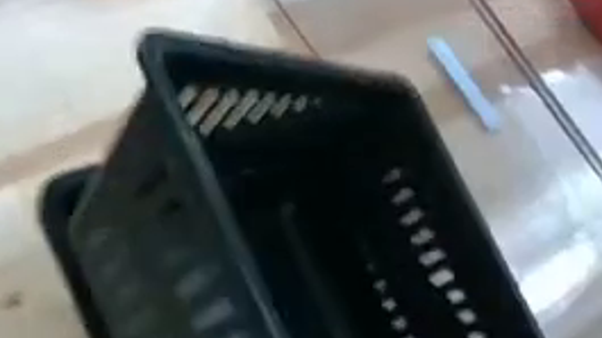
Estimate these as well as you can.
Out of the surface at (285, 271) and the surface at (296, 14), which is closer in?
the surface at (285, 271)
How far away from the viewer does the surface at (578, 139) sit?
34.6 centimeters
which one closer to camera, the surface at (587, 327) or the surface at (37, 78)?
the surface at (37, 78)
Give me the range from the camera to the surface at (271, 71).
19.5 centimeters
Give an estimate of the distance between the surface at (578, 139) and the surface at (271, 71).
20.4 centimeters
